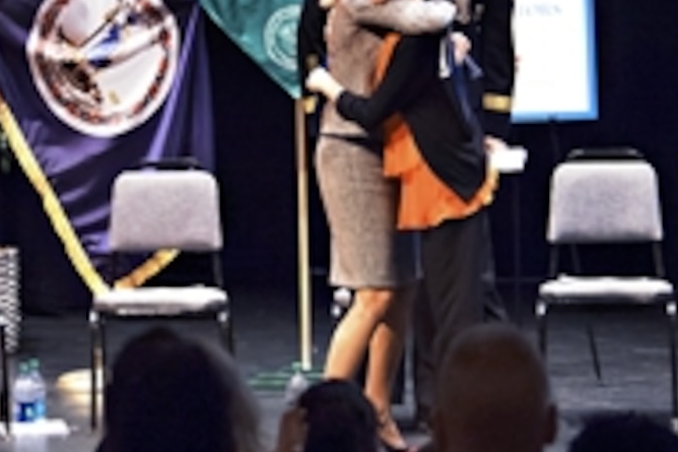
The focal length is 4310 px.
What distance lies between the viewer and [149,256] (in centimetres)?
1649

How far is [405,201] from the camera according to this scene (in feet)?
40.3

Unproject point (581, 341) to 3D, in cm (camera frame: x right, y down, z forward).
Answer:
(96, 46, 1714)

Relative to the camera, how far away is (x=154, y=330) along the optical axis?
246 inches

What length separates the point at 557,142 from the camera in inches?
770

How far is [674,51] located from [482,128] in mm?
6007

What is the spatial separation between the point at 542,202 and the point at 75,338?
2700 millimetres

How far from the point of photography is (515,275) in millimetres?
19135

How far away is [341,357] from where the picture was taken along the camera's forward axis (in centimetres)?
1227

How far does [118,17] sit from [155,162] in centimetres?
100

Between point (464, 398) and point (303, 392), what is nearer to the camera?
point (464, 398)

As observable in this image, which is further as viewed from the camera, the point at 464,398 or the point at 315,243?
the point at 315,243

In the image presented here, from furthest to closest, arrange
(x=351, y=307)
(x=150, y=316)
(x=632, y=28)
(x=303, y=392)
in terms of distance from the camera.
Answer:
(x=632, y=28) → (x=150, y=316) → (x=351, y=307) → (x=303, y=392)

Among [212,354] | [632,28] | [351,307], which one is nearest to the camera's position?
[212,354]

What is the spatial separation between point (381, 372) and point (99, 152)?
4055 millimetres

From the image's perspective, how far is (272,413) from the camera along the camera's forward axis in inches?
569

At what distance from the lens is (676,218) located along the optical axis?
19482 millimetres

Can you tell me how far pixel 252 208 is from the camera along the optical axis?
65.8 feet

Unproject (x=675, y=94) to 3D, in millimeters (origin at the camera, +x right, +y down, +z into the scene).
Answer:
(1512, -588, 19352)

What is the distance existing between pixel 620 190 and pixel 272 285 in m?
6.17

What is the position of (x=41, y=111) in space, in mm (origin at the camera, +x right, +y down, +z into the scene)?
(-1126, -434, 16307)

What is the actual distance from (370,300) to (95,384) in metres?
2.12

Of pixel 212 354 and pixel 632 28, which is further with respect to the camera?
pixel 632 28
